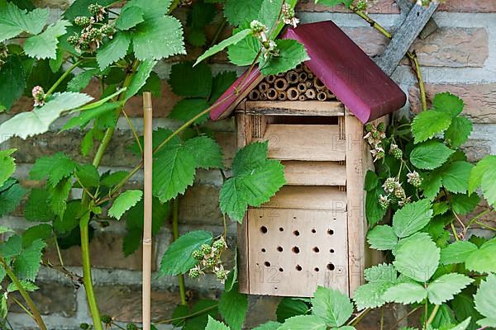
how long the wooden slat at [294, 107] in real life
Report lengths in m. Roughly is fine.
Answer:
0.11 m
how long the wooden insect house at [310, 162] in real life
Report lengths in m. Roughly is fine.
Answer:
0.31 m
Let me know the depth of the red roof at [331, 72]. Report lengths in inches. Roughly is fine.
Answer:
49 in
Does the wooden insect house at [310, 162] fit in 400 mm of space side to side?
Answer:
Yes
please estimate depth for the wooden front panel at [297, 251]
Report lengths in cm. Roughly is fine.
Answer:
132 cm
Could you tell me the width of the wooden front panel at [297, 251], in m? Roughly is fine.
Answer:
0.11 m
